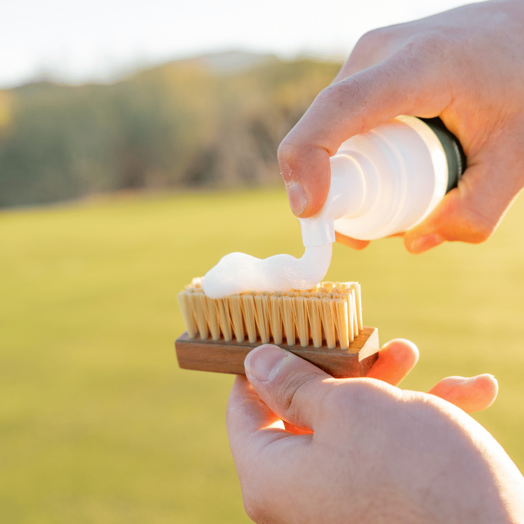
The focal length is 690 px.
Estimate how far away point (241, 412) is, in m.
0.305
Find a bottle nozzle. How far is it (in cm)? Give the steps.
Pixel: (336, 201)
Opposite edges: (311, 246), (356, 162)
Apparent span = sqrt((356 - 311)**2 + (246 - 162)**2) = 95 px
Actual span ~ 3.9 cm
Depth = focal length * actual span / apparent span = 690 * 3.9 / 95 = 28.3 cm
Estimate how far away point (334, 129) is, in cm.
28.2
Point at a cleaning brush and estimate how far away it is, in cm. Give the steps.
Pixel: (276, 323)
Opposite edges: (186, 326), (377, 331)
Apparent span = sqrt((377 - 186)**2 + (331 - 326)**2) = 191 px
Actual span ~ 8.7 cm
Depth = focal length * actual span / apparent span = 690 * 8.7 / 191 = 31.4 cm
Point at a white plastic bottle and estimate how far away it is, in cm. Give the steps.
Pixel: (387, 181)
Opposite edges: (303, 239), (453, 136)
Apparent span = sqrt((453 - 303)**2 + (239 - 136)**2) = 182 px
Actual span ~ 7.7 cm
Depth = focal length * actual span / apparent span = 690 * 7.7 / 182 = 29.2 cm
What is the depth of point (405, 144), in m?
0.291
